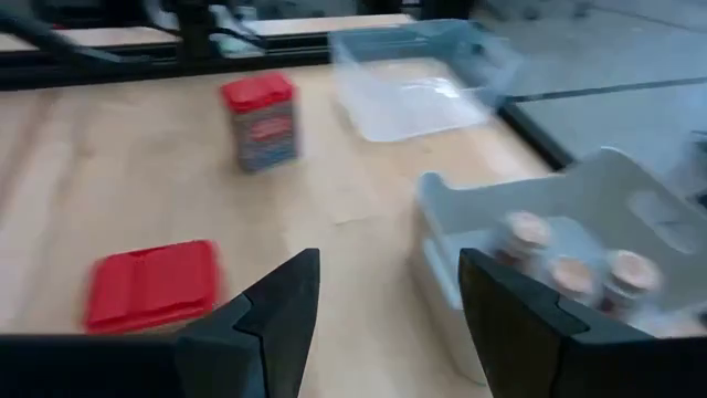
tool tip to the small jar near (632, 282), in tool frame 16.7 cm to the right, 7.3 cm down, 9.8 cm forward.
